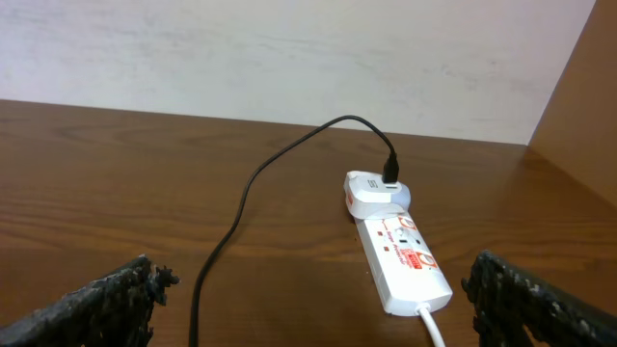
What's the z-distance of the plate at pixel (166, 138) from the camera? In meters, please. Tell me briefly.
I can't see the plate here.
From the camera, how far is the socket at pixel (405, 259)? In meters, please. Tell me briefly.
It's roughly 0.304 m from the lens.
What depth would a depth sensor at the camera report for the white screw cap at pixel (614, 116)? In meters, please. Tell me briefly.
I can't tell, because I don't see any white screw cap.
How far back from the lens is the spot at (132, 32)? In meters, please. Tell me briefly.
That's 0.517 m.
